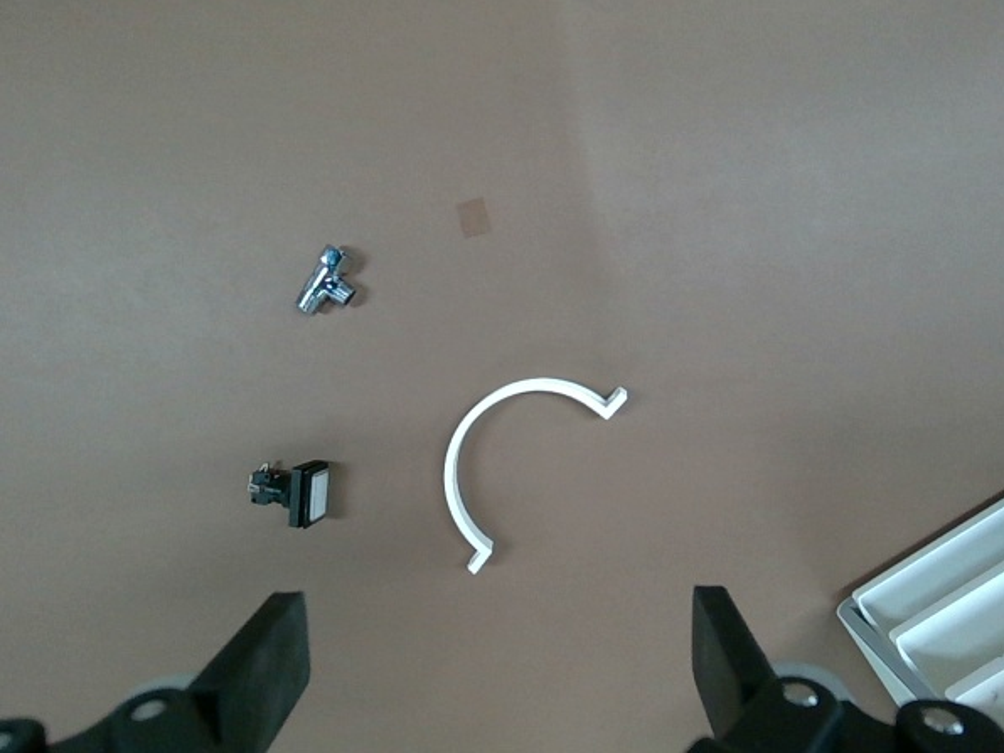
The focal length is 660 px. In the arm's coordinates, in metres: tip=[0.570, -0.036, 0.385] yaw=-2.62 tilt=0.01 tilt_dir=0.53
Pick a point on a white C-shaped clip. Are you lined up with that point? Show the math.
White C-shaped clip: pixel (608, 406)
Going straight down, the gripper lands at: (538, 390)
Offset right in the picture ~ 0.058 m
Offset up in the picture ~ -0.013 m
Picture right, in the arm's axes = (cos(yaw), sin(yaw)) = (cos(-2.62), sin(-2.62)) = (-0.867, -0.498)
Picture up, in the arm's axes = (-sin(yaw), cos(yaw)) = (0.498, -0.867)
Move = offset right * picture right + offset up * picture up = 0.058 * (-0.867, -0.498) + (-0.013) * (0.498, -0.867) = (-0.057, -0.018) m
Target = tip + move = (0.570, -0.036) + (-0.057, -0.018) = (0.513, -0.054) m
Length of the move = sqrt((-0.057)**2 + (-0.018)**2) = 0.060 m
Lined up (within 0.02 m)? 0.060 >= 0.02, so no
